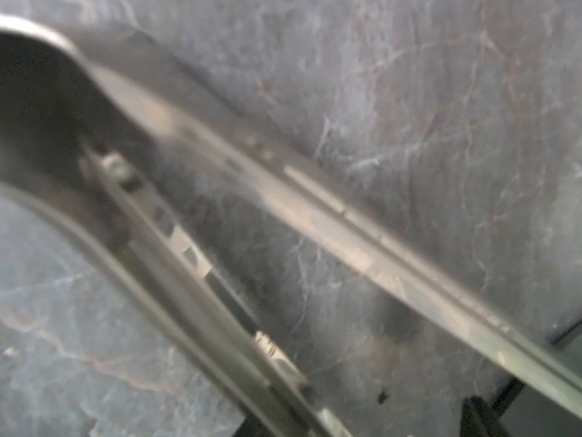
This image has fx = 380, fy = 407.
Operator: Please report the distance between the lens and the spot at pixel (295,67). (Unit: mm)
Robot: approx. 72 mm
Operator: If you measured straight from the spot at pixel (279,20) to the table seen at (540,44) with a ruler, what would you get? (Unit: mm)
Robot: approx. 60 mm
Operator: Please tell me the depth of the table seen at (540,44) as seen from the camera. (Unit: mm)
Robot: approx. 75 mm
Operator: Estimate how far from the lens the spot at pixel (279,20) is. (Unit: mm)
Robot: approx. 69 mm
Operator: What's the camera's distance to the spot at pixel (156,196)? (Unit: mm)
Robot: approx. 78 mm
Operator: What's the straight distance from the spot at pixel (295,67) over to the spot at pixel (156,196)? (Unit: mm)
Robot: approx. 35 mm
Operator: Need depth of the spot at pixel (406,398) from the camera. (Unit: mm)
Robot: approx. 109 mm
